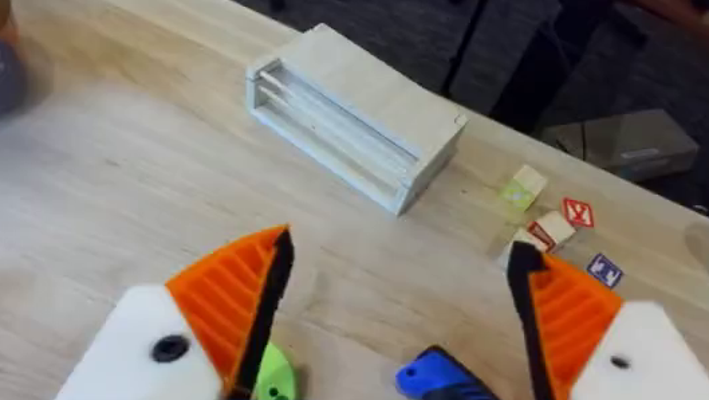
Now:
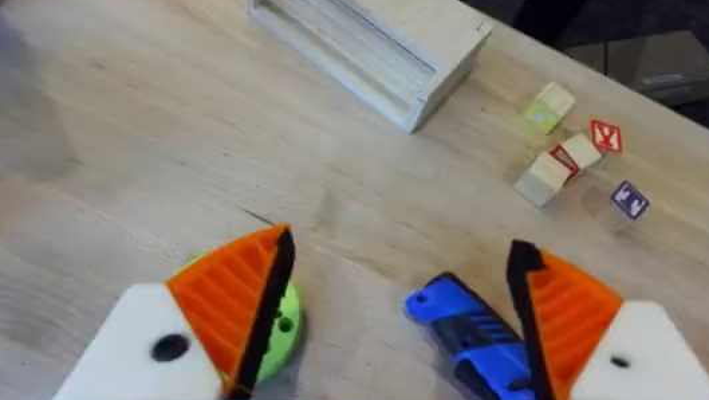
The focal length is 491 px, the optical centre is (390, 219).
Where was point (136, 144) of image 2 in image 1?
[143, 233]
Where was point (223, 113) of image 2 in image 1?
[224, 202]
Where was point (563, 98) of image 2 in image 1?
[537, 179]
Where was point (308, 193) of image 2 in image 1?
[303, 274]
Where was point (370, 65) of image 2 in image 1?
[359, 155]
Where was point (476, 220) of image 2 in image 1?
[461, 295]
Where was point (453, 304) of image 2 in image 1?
[442, 376]
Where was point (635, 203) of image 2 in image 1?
[610, 274]
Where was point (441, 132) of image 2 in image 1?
[426, 213]
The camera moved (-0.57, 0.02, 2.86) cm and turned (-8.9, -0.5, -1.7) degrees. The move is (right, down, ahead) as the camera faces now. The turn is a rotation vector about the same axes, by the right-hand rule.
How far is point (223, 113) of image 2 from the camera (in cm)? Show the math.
In image 1: (224, 202)
Lens distortion: small
Without the rotation = (224, 202) rotated by (8.9, 0.5, 1.7) degrees = (227, 120)
Disparity in y = 120 − 113 = 7 px, too small to triangulate
Depth by eye ≈ 38.7 cm
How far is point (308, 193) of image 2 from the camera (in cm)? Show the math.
In image 1: (303, 274)
Lens distortion: small
Without the rotation = (303, 274) rotated by (8.9, 0.5, 1.7) degrees = (307, 195)
Disparity in y = 195 − 193 = 2 px, too small to triangulate
Depth by eye ≈ 37.6 cm
